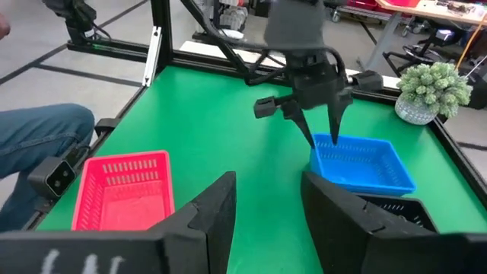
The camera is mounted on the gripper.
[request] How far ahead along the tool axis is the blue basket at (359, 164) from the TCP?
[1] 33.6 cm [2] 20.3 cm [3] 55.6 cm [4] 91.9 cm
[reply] [1] 33.6 cm
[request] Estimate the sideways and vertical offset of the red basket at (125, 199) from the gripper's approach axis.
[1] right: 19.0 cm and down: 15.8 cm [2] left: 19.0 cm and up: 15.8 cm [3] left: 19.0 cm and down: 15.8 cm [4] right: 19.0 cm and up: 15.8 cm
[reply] [3] left: 19.0 cm and down: 15.8 cm
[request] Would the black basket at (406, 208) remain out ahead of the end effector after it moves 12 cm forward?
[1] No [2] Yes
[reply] [2] Yes
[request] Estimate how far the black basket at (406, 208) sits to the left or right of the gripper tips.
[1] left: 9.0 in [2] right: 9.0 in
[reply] [2] right: 9.0 in
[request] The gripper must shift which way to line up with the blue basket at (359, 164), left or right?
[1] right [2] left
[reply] [1] right
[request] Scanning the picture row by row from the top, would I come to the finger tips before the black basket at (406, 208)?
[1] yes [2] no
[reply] [1] yes
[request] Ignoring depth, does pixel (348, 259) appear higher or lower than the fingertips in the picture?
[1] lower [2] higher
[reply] [1] lower
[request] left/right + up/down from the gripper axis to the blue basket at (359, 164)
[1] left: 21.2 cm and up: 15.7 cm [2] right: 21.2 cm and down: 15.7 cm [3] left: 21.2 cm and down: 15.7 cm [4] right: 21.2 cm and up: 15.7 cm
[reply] [2] right: 21.2 cm and down: 15.7 cm
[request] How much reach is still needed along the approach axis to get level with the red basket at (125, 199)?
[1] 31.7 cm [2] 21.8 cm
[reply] [2] 21.8 cm
